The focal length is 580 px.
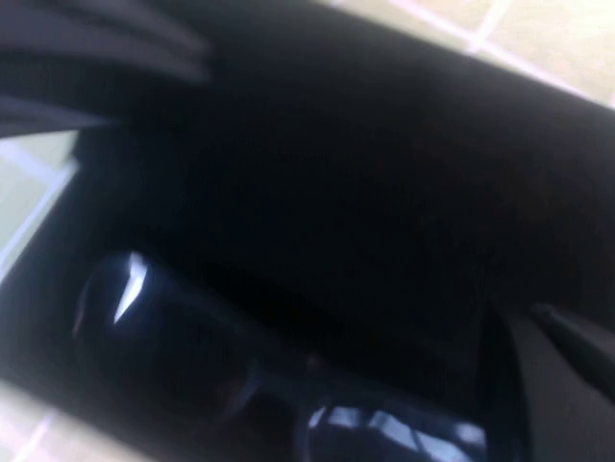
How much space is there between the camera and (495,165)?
7.31 inches

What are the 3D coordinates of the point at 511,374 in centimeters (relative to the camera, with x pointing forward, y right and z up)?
(9.7, 3.4, -2.2)

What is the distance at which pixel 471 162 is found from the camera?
0.187 meters

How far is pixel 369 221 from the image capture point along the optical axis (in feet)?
0.618

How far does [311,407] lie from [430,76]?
11.4 cm

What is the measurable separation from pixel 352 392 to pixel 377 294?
32 mm

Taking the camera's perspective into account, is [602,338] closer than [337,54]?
Yes

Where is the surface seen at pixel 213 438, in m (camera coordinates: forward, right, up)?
(0.184, -0.029, -0.061)

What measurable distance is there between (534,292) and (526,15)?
9.0cm

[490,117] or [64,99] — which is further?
[490,117]

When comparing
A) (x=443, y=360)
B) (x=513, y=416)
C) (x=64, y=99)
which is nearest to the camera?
(x=513, y=416)

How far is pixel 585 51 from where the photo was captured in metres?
0.187

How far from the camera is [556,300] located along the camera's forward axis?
177 millimetres

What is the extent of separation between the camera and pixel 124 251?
199 mm

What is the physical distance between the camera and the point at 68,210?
0.666ft

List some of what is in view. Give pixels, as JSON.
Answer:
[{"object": "glasses", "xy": [241, 386]}]

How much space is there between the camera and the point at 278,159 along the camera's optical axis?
0.196 metres
